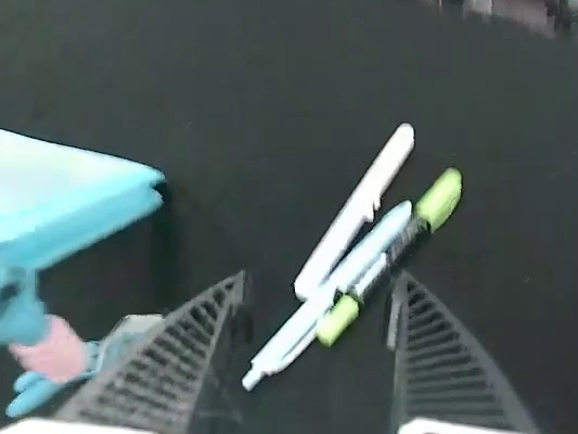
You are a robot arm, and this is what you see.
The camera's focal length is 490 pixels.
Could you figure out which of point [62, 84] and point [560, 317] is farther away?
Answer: Point [62, 84]
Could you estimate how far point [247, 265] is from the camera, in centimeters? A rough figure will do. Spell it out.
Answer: Twenty-eight centimetres
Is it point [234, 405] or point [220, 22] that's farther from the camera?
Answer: Point [220, 22]
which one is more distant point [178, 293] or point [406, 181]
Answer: Point [406, 181]
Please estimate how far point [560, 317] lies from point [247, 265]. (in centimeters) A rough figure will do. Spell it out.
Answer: Eighteen centimetres
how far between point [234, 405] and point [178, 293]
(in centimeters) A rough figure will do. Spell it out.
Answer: Seven centimetres
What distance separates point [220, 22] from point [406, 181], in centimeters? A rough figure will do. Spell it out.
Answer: Nineteen centimetres
